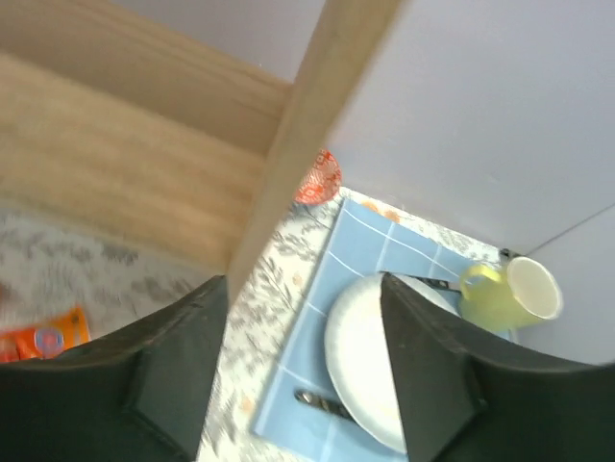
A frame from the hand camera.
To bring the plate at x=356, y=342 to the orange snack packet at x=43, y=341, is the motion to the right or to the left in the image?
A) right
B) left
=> B)
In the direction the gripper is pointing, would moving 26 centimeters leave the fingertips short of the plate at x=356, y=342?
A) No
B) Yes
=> A)
